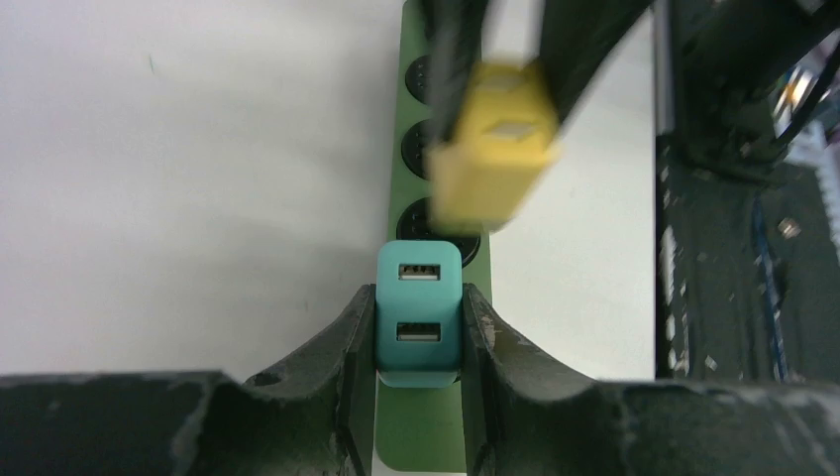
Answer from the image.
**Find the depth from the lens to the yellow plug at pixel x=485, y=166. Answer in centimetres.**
11.6 cm.

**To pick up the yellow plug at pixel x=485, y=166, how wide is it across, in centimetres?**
2.6 cm or so.

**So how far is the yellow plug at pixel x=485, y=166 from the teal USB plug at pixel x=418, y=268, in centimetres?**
~3.7 cm

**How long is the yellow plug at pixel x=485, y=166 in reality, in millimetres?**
Maybe 58 mm.

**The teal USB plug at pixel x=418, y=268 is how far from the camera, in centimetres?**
Its depth is about 13.0 cm.

